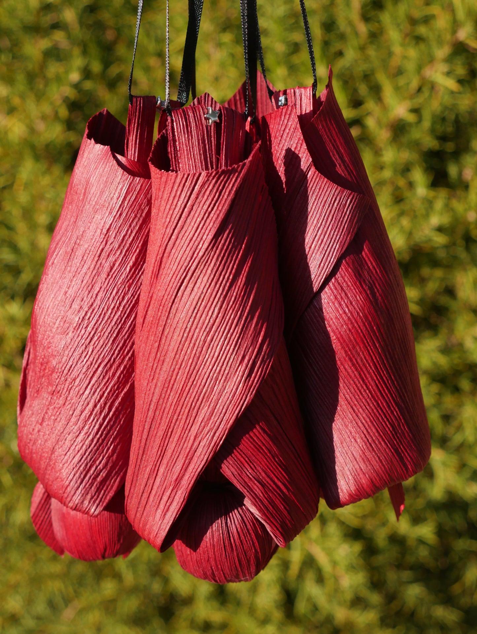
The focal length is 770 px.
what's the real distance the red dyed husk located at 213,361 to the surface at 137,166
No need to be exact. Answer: around 57 mm
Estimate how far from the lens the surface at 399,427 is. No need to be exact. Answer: around 191 mm
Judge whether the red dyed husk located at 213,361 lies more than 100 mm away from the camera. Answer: yep
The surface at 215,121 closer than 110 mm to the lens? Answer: nope
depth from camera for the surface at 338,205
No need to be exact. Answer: around 185 mm
